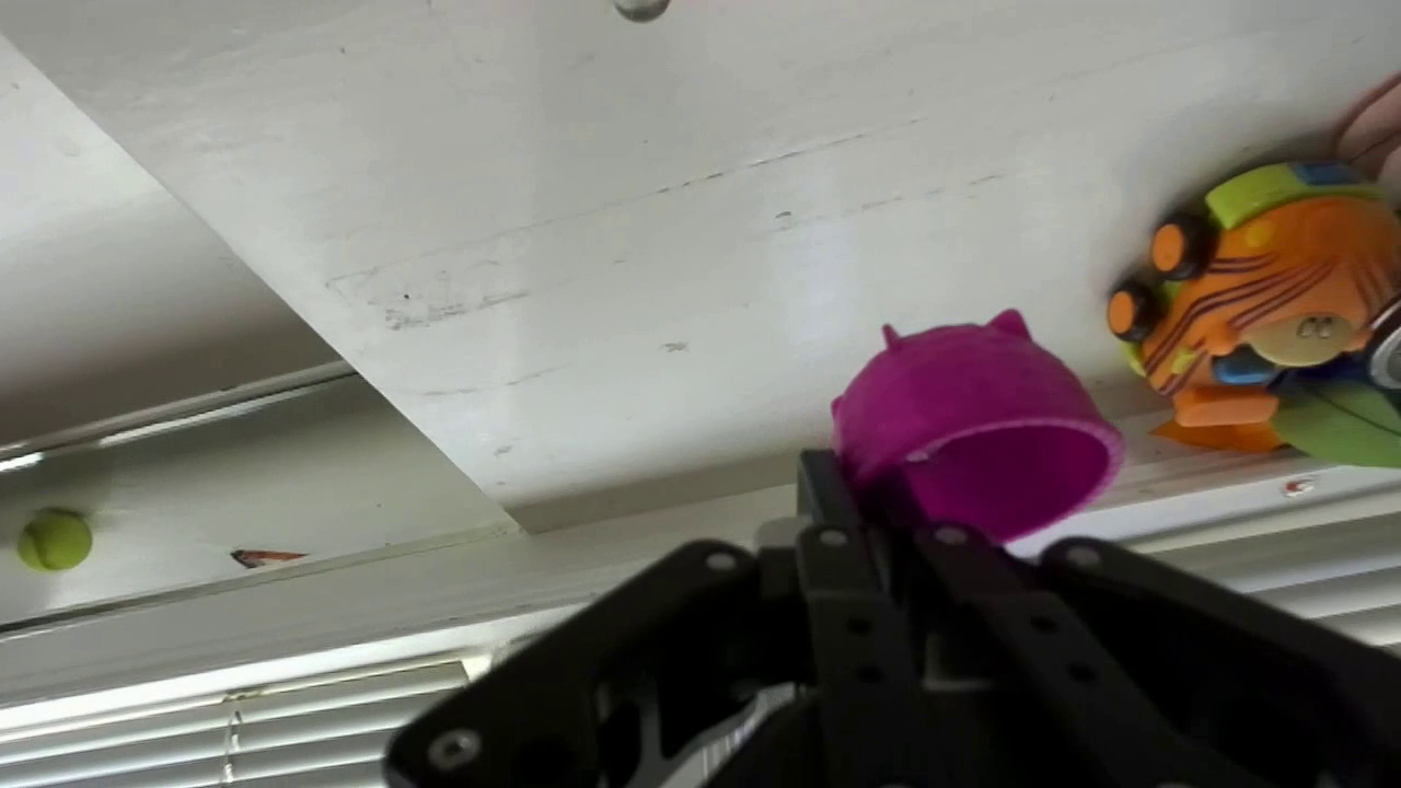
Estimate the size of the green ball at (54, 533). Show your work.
Physical span ≈ 6.8 cm
Opposite edges: (54, 507), (54, 572)
Apparent span = 572 − 507 = 65 px
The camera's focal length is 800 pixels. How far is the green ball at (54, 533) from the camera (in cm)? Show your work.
Depth = focal length × physical span ÷ apparent span = 800 × 6.8 ÷ 65 = 83.7 cm
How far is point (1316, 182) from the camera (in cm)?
32.4
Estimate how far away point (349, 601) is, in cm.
53.9
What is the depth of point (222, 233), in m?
0.33
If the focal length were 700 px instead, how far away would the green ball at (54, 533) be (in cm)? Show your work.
Depth = focal length × physical span ÷ apparent span = 700 × 6.8 ÷ 65 = 73.2 cm
